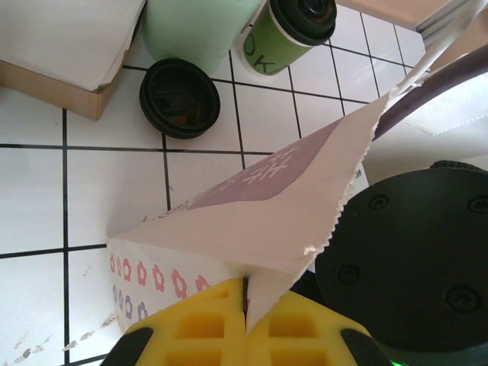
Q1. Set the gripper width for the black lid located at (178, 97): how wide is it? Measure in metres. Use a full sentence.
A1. To grasp the black lid located at (178, 97), the gripper must open about 0.087 m.

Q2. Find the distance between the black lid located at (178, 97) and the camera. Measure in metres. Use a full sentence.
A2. The black lid located at (178, 97) appears at a camera distance of 0.346 m.

